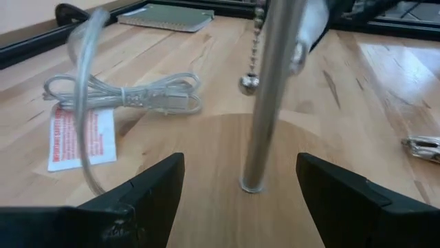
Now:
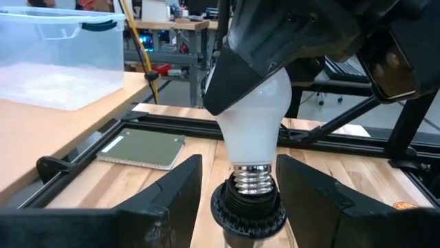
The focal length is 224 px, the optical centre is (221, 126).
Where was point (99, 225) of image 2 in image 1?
on the gripper
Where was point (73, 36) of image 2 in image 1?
out of view
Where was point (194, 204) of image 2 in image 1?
on the gripper
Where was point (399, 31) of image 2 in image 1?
moved
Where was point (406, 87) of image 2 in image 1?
moved
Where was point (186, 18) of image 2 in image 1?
out of view
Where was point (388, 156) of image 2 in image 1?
out of view
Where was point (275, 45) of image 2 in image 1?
moved
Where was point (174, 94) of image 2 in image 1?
hidden
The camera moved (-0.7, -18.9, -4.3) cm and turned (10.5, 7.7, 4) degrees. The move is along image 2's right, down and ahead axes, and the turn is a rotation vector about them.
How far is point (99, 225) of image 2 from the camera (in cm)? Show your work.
Match in image 1: it moves with the camera, so can't triangulate
Depth by eye ~ 3.4 cm
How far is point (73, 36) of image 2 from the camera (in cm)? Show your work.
Match in image 1: out of view, so can't triangulate
Depth by eye ~ 58.4 cm
